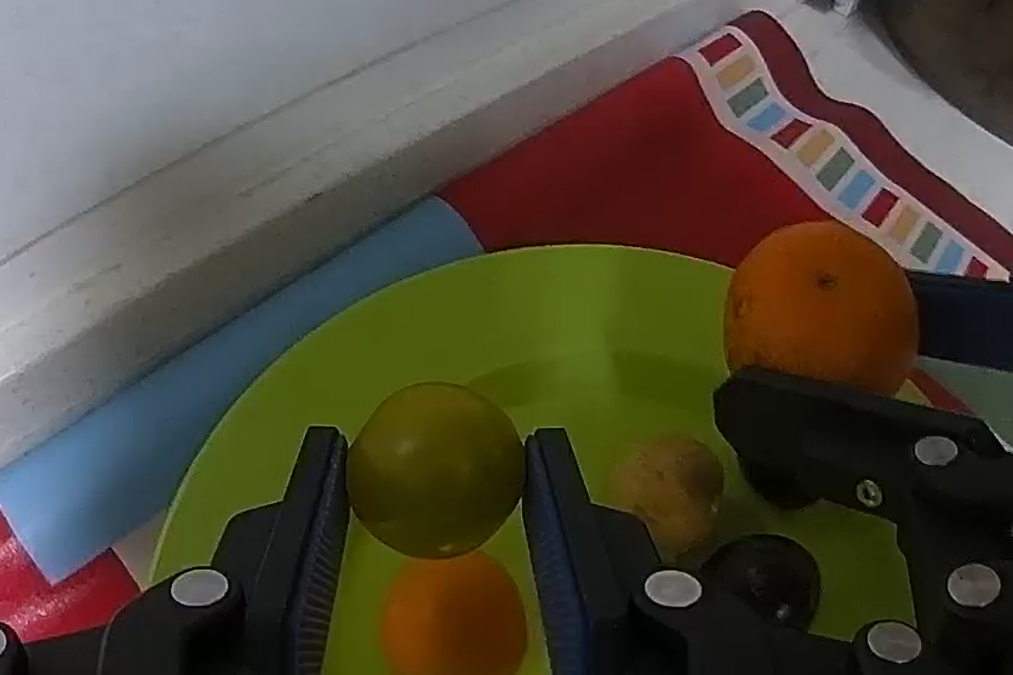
[request] Would you say the green fruit near (440,457) is wider than 1.8 inches?
[reply] no
[request] Tell me how far into the scene the orange near (817,304) sits, measured from the camera. I need it in inches.
[reply] 4.8 inches
[request] What's the depth to the green fruit near (440,457), in inches?
[reply] 4.2 inches
